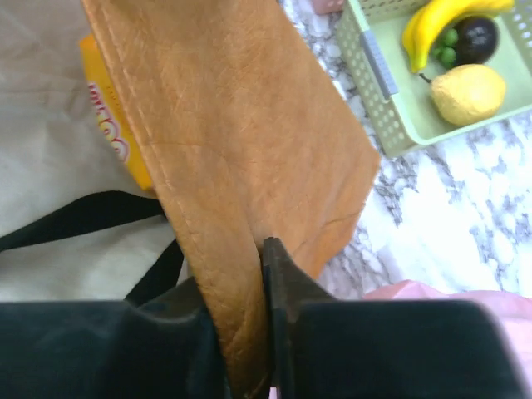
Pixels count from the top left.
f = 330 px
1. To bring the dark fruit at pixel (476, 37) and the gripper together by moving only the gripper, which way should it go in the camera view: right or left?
right
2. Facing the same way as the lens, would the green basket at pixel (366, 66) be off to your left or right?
right
